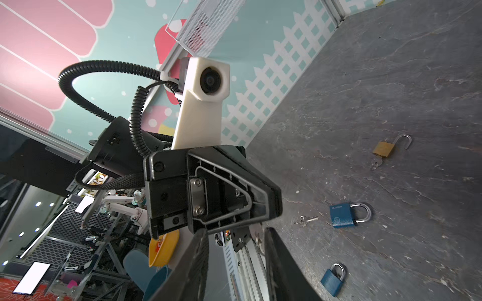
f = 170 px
If this image were shown on a transparent display and viewed from its back, is the brass padlock located at (382, 150) to the right or left of the silver key located at (303, 221)?
left
From the middle of the image, which direction, right or left, should a sideways sweep go so that it meets the brass padlock located at (382, 150) on its way to the border?
right
Scanning the photo bottom row first and moving up, which gets encountered later, the silver key located at (303, 221) or the brass padlock located at (382, 150)?
the brass padlock
